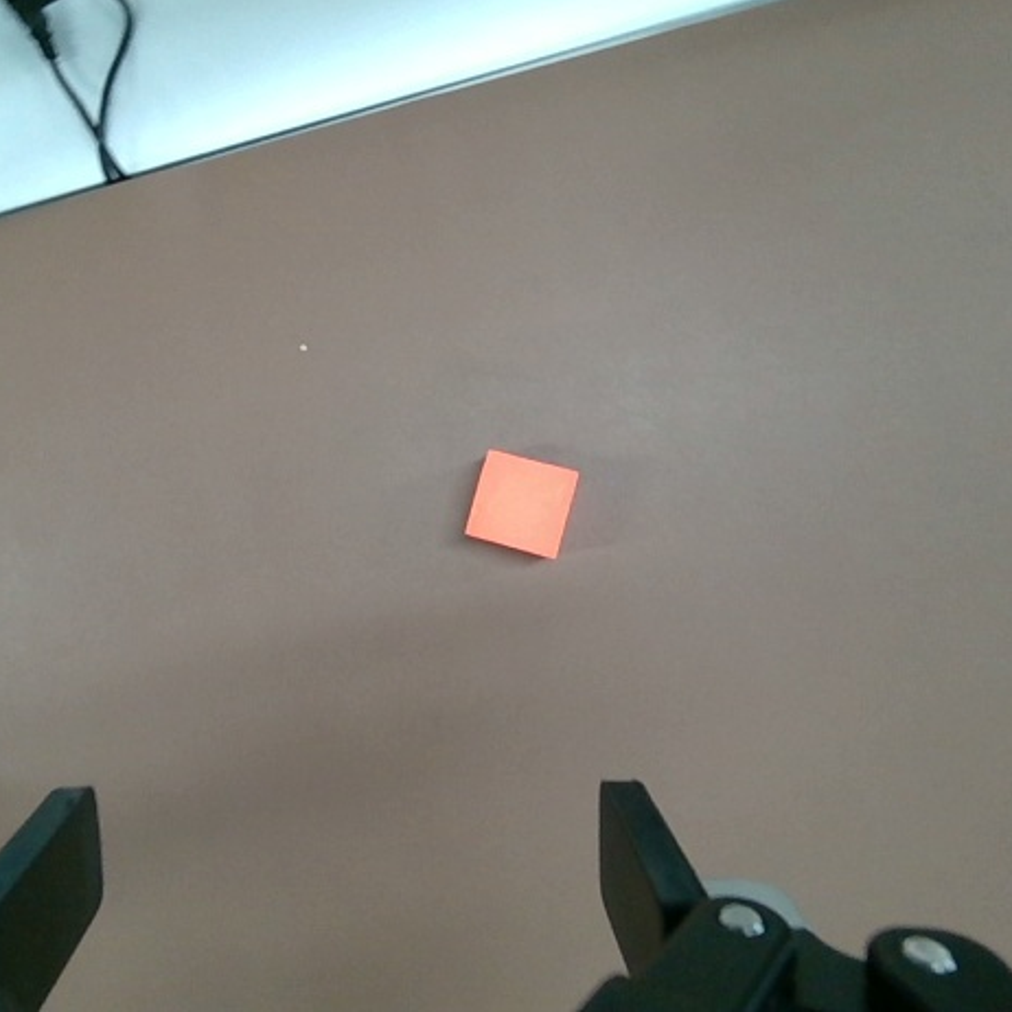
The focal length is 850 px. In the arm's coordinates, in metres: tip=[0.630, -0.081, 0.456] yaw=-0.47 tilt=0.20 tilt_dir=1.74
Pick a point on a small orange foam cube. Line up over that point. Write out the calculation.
Small orange foam cube: pixel (524, 496)
Where the gripper would land: (462, 599)
Gap right in the picture ≈ 0.045 m
Gap up in the picture ≈ 0.072 m
Picture right, in the arm's axes = (cos(yaw), sin(yaw)) = (cos(-0.47), sin(-0.47)) = (0.892, -0.453)
Picture up, in the arm's axes = (-sin(yaw), cos(yaw)) = (0.453, 0.892)
Move = gap right · picture right + gap up · picture up = 0.045 · (0.892, -0.453) + 0.072 · (0.453, 0.892) = (0.073, 0.044) m
Goal = tip + move = (0.630, -0.081) + (0.073, 0.044) = (0.703, -0.037) m
Distance to move = √(0.073² + 0.044²) = 0.085 m
Lined up to begin with (within 0.02 m)? 0.085 ≥ 0.02, so no
